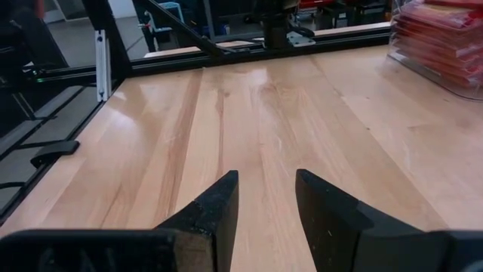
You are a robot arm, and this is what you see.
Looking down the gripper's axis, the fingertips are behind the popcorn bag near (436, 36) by 0.29m.
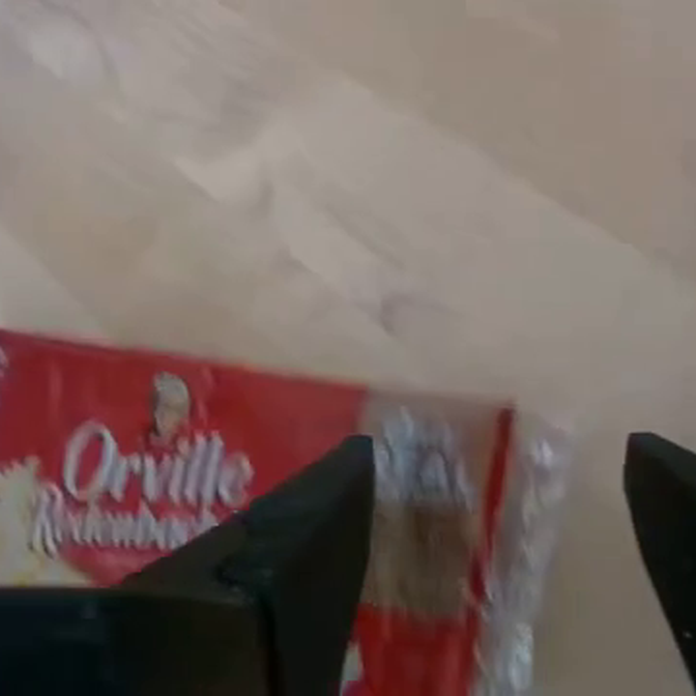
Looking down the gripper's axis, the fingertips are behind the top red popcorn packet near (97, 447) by 0.03m.
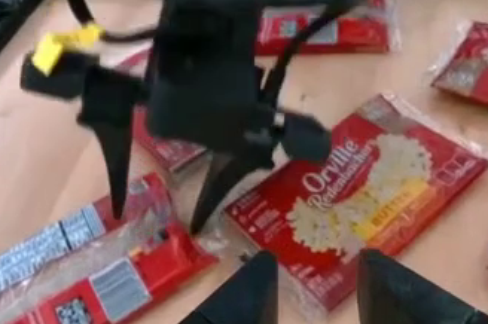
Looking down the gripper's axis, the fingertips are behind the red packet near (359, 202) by 0.20m.
